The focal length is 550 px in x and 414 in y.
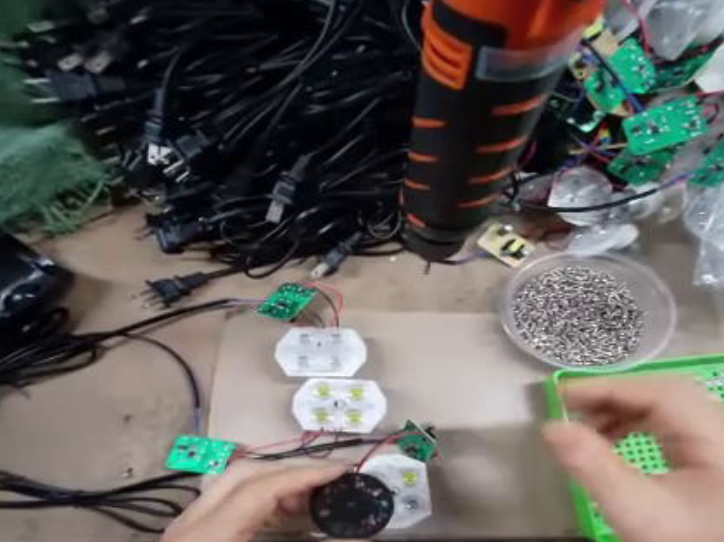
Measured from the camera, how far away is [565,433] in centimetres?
19.9

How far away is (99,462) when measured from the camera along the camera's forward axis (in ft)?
1.189

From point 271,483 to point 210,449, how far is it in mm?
114

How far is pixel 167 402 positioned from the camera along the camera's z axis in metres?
0.384

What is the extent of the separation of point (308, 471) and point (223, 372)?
153 mm

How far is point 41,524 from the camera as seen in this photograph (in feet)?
1.120

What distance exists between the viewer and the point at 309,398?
345 mm

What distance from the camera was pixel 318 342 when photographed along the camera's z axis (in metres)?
0.366

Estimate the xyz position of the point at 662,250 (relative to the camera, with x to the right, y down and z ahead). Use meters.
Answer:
(0.237, -0.021, 0.433)

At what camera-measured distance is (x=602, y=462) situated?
0.634 ft

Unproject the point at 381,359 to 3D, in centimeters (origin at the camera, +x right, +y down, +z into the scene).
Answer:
(1.4, 8.5, 39.4)

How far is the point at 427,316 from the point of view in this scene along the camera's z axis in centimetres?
40.7

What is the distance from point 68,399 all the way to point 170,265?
0.151 m

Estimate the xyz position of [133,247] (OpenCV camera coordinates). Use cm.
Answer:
(-17.5, -1.9, 46.1)

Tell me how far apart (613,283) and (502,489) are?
0.678ft

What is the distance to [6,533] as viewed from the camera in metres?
0.342
